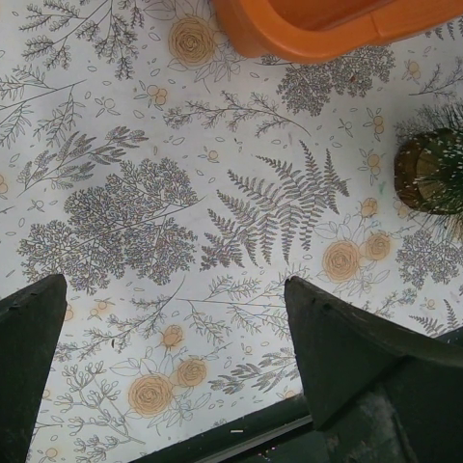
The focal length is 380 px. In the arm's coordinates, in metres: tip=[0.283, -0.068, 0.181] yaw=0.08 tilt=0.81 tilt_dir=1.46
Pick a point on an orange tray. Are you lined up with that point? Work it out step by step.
Orange tray: at (302, 31)
Where the gripper would land if lowered vertically: (135, 242)
Error right in the image ≈ 0.085 m
Error up in the image ≈ 0.132 m
Image right, in the arm's axes = (cos(yaw), sin(yaw)) = (cos(0.08), sin(0.08)) = (0.997, 0.080)
Image up, in the arm's axes = (-sin(yaw), cos(yaw)) = (-0.080, 0.997)
Move = error right · image right + error up · image up = 0.085 · (0.997, 0.080) + 0.132 · (-0.080, 0.997) = (0.074, 0.138) m
New position = tip + move = (0.283, -0.068) + (0.074, 0.138) = (0.357, 0.070) m
Distance to move = √(0.074² + 0.138²) = 0.157 m
Lined up (within 0.02 m)? 0.157 ≥ 0.02, so no
